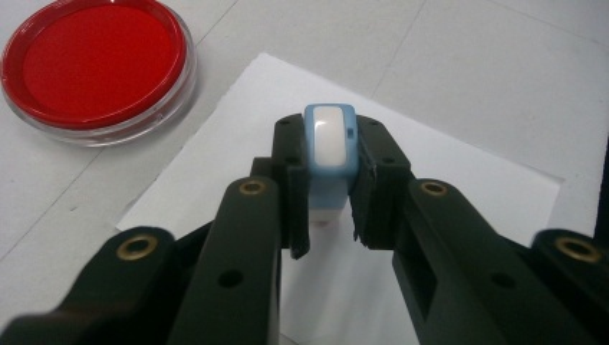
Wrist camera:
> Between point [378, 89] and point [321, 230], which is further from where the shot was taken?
Point [378, 89].
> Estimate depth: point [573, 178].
14.0 centimeters.
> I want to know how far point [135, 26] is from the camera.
14.5 centimeters.
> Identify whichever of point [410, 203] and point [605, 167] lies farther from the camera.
Point [605, 167].
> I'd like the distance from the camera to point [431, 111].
15.1 centimeters.
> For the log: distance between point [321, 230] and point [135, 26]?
12.7 centimeters.
